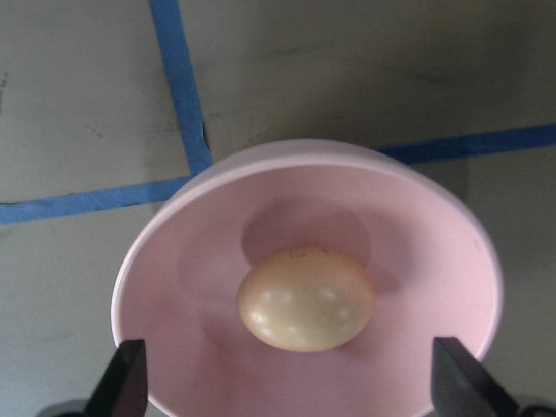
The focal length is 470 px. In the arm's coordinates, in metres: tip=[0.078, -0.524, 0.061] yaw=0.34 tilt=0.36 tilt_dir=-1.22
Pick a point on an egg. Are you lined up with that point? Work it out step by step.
Egg: pixel (306, 299)
Going straight down, the gripper lands at: (281, 298)
Gap right in the picture ≈ 0.010 m
Gap up in the picture ≈ 0.001 m
Picture right, in the arm's axes = (cos(yaw), sin(yaw)) = (cos(0.34), sin(0.34)) = (0.943, 0.333)
Picture up, in the arm's axes = (-sin(yaw), cos(yaw)) = (-0.333, 0.943)
Move = gap right × picture right + gap up × picture up = 0.010 × (0.943, 0.333) + 0.001 × (-0.333, 0.943) = (0.009, 0.004) m
New position = tip + move = (0.078, -0.524) + (0.009, 0.004) = (0.087, -0.520) m
Distance to move = √(0.009² + 0.004²) = 0.010 m
Lined up (within 0.02 m)? 0.010 < 0.02, so yes
